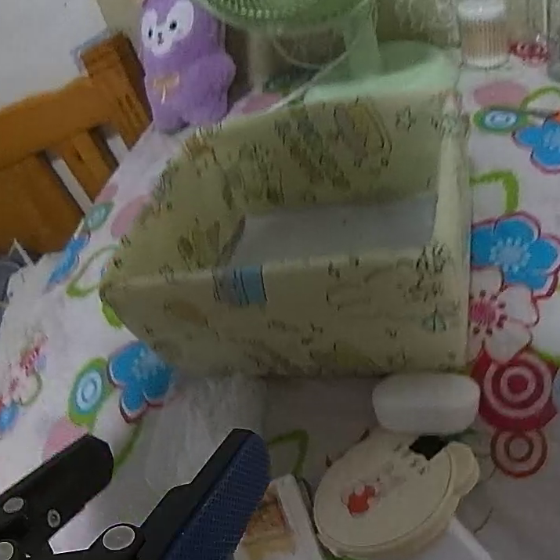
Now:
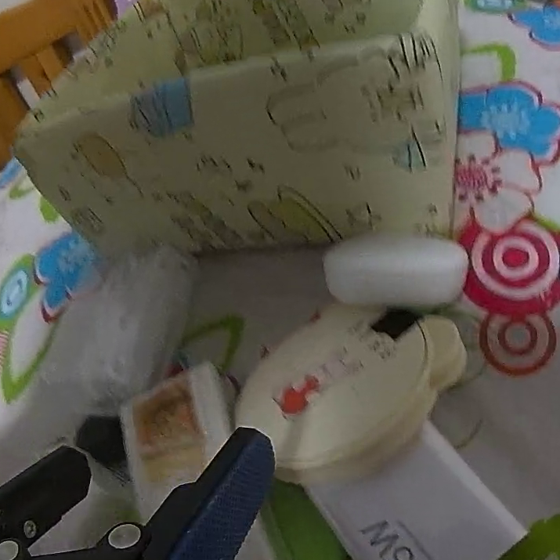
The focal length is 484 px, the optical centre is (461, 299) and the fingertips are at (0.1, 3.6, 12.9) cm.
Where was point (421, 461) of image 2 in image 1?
[449, 543]
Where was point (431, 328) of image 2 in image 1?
[454, 453]
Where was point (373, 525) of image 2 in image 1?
out of view
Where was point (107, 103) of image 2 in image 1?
[193, 278]
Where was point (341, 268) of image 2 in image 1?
[385, 405]
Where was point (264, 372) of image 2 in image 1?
[330, 479]
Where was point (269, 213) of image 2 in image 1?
[326, 356]
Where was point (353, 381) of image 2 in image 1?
[399, 490]
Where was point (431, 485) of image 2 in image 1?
out of view
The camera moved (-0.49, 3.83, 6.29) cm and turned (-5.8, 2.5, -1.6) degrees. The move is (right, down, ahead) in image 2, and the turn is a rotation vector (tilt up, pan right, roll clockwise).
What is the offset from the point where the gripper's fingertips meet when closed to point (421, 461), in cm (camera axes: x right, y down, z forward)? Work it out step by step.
Same point in image 1: (449, 543)
Lens distortion: too large to triangulate
Depth by eye ≈ 13.8 cm
Right of the camera ≈ -1.2 cm
Down from the camera ≈ 4.8 cm
From the fingertips = (right, down, depth) − fingertips = (-1.2, 4.8, 13.8) − (0.1, 3.6, 12.9) = (-1.3, 1.2, 0.9) cm
Between the fingers? maybe
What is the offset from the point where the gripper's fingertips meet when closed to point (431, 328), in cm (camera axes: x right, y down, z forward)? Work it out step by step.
Same point in image 1: (454, 453)
Lens distortion: too large to triangulate
Depth by eye ≈ 15.9 cm
Right of the camera = (x − centre x) × depth ÷ focal length = (431 − 461) × 15.9 ÷ 484 = -1.0 cm
Down from the camera = (y − centre y) × depth ÷ focal length = (328 − 299) × 15.9 ÷ 484 = 1.0 cm
From the fingertips = (right, down, depth) − fingertips = (-1.0, 1.0, 15.9) − (0.1, 3.6, 12.9) = (-1.1, -2.6, 3.0) cm
Between the fingers? no
